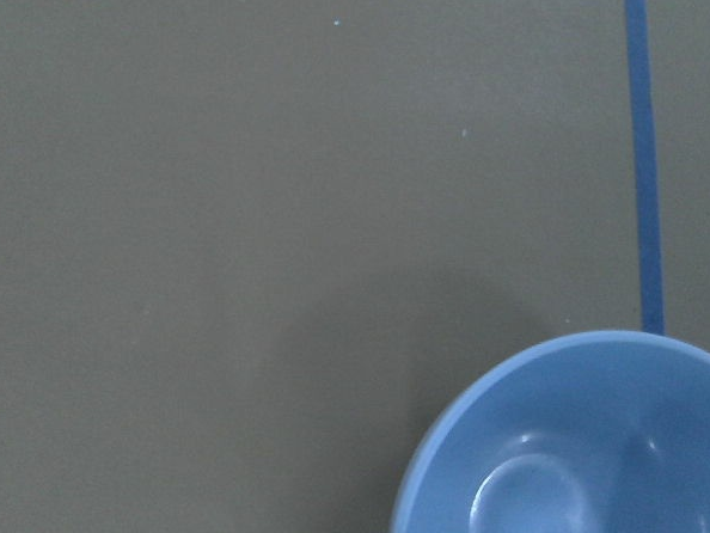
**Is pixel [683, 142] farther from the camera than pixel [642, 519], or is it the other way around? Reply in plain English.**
I'd go with pixel [683, 142].

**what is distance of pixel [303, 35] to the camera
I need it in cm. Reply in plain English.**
I'd say 21.8 centimeters.

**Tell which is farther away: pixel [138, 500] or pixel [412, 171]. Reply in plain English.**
I'd go with pixel [412, 171].

